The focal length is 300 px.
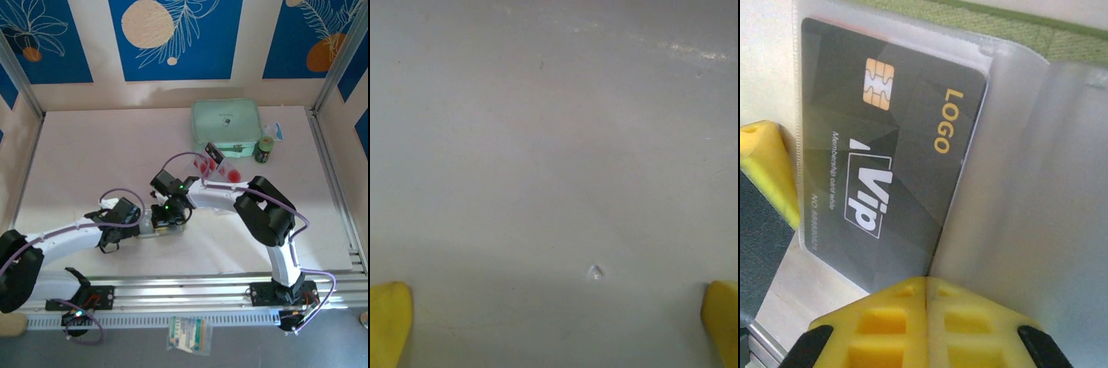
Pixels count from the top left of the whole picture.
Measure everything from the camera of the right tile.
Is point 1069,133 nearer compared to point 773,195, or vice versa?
point 1069,133

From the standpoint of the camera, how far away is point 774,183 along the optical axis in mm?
97

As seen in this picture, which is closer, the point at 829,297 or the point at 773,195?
the point at 773,195

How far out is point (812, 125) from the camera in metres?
0.09

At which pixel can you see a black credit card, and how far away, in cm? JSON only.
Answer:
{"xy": [884, 161], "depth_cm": 8.3}

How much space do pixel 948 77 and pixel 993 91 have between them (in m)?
0.01

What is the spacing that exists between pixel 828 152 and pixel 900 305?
50mm

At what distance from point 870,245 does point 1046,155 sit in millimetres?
63

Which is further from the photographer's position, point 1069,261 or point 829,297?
point 829,297

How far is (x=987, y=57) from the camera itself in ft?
0.20

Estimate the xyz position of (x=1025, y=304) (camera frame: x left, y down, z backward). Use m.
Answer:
(-0.028, 0.033, -0.083)

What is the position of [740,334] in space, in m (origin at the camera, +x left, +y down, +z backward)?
(0.146, 0.120, -0.237)

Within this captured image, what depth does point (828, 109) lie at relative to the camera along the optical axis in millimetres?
86

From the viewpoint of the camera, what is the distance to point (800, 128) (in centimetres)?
9.8

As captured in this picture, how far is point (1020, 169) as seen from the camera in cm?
6.8

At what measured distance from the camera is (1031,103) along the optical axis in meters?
0.06

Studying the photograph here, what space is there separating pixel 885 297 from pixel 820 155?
0.05 meters

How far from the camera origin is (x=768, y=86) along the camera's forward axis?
0.376 ft
